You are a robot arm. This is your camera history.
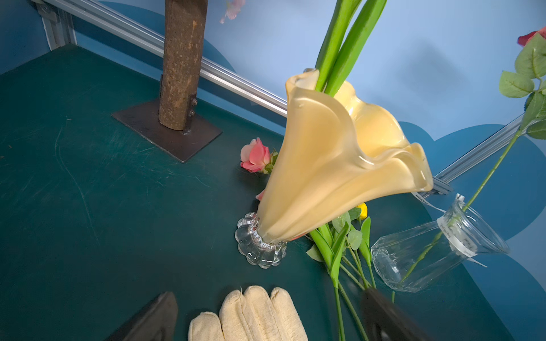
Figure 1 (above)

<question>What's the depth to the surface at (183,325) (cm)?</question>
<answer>~20.0 centimetres</answer>
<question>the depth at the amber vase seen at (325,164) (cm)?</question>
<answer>~14.9 centimetres</answer>
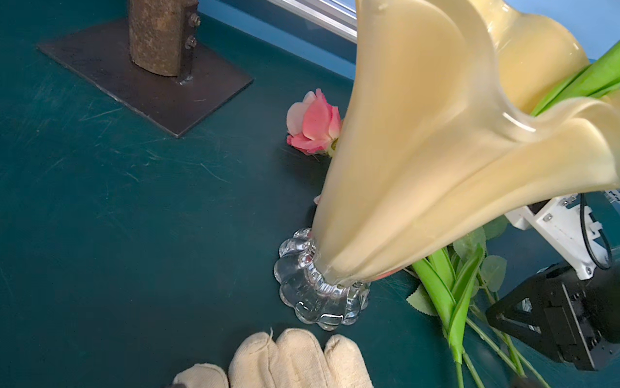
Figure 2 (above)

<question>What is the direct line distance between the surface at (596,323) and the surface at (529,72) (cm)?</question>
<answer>~18.0 centimetres</answer>
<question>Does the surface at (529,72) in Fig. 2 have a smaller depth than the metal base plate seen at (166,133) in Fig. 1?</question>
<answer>yep</answer>
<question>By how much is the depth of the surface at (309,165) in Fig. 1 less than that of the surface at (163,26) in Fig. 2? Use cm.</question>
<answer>14.5 centimetres</answer>
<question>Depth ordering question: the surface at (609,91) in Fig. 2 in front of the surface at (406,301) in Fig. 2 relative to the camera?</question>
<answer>yep</answer>
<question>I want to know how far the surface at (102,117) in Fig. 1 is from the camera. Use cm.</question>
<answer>~30.6 centimetres</answer>
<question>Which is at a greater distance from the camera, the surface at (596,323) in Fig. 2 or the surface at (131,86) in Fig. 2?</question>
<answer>the surface at (131,86) in Fig. 2</answer>
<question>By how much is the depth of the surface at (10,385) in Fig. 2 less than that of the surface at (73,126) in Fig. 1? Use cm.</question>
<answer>8.4 centimetres</answer>
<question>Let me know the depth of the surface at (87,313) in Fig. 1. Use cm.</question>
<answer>~17.5 centimetres</answer>
